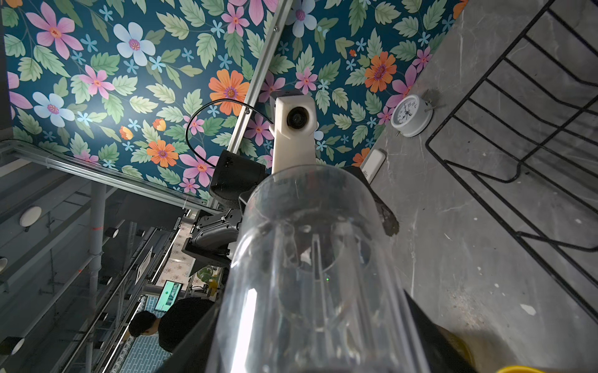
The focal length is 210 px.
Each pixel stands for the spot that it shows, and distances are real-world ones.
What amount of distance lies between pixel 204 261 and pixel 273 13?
59.4 cm

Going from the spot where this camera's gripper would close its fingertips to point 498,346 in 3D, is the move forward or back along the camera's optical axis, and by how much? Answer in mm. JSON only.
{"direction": "forward", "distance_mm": 169}

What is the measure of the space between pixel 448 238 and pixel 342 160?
0.454m

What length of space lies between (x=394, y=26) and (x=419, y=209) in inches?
18.74

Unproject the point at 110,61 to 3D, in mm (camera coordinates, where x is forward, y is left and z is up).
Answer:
(543, 527, 288)

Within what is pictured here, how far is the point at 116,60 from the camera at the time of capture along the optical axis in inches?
21.39

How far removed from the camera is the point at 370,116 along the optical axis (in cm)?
69.5

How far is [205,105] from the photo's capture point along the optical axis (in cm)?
61.2

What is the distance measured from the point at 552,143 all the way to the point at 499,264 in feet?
0.554

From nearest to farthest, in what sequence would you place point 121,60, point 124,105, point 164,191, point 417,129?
point 417,129 → point 121,60 → point 124,105 → point 164,191

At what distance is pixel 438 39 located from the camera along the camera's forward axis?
60.4 cm

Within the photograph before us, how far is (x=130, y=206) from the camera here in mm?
808

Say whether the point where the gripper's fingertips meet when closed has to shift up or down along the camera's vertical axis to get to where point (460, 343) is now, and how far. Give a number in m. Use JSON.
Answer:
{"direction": "down", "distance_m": 0.163}

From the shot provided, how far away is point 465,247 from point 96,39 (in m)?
0.909

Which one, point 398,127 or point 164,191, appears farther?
point 164,191

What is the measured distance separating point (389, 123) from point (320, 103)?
0.219 metres

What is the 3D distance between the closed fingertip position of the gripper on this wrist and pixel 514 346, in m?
0.319

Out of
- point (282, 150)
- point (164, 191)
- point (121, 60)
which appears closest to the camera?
point (282, 150)

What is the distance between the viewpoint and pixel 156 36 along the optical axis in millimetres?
529

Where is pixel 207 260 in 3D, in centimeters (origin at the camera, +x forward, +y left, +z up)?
(47.1, 23.9, -17.1)

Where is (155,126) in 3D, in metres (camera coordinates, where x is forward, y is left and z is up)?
(0.631, 0.478, 0.152)

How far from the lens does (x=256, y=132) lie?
679mm

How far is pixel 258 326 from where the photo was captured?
0.058 metres

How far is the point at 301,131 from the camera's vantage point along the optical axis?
0.167 m

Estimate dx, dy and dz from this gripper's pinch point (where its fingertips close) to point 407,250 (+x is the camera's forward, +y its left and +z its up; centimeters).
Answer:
(33.3, -19.2, -8.5)

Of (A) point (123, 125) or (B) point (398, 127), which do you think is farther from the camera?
(A) point (123, 125)
